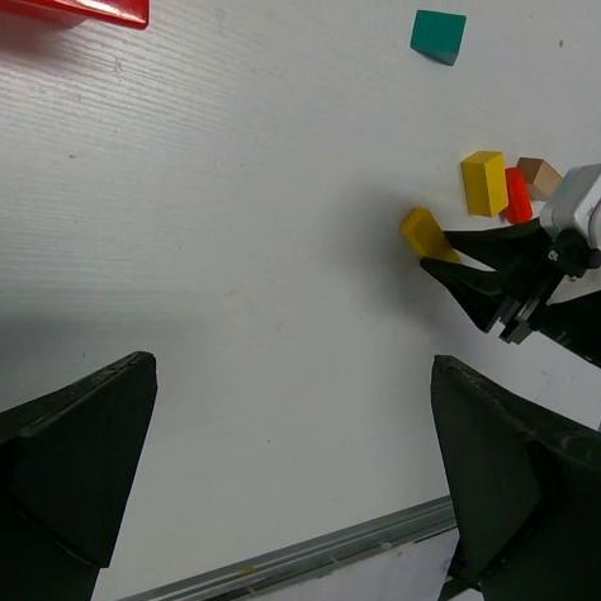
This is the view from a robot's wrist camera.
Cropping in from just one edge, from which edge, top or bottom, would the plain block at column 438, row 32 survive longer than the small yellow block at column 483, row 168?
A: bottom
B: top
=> A
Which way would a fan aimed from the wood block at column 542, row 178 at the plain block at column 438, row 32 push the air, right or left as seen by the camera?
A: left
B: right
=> A
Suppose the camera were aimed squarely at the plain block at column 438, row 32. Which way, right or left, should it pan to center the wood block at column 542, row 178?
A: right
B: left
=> A
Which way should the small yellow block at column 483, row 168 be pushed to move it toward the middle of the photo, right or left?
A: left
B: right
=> A
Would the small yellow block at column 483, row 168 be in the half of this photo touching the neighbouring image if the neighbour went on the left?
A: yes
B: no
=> B
